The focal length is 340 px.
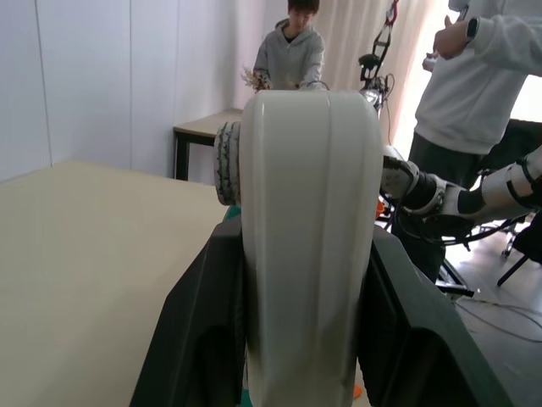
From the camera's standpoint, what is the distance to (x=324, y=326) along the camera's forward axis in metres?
0.070

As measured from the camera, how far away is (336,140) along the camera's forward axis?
6.4 centimetres

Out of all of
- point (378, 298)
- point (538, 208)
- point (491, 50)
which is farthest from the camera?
point (491, 50)

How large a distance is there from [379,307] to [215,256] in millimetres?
34

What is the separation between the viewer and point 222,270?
6.6cm

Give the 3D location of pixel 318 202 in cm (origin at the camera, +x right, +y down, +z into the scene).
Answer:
(0.9, 0.0, 6.4)

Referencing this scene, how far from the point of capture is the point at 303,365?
0.240 ft

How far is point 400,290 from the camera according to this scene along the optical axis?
6.0 cm

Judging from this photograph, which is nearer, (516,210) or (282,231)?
(282,231)

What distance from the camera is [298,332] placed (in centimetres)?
7.0

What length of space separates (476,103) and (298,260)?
116.1 cm

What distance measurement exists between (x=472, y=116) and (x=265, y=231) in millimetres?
1154

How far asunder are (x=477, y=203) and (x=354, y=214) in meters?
0.437

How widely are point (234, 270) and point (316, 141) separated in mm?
30

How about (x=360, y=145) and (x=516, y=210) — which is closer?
(x=360, y=145)

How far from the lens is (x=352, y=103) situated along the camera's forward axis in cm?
6.7

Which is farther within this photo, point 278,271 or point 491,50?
point 491,50

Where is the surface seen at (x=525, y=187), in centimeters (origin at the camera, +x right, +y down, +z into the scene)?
(29.3, -1.9, 37.9)

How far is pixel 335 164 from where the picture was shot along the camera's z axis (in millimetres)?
64

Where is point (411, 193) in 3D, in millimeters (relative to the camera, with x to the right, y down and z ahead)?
(187, -15, 445)

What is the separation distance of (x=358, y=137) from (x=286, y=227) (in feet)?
0.073

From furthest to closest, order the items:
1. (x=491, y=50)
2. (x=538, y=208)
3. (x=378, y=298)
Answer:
(x=491, y=50)
(x=538, y=208)
(x=378, y=298)

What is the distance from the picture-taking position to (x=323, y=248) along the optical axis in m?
0.065
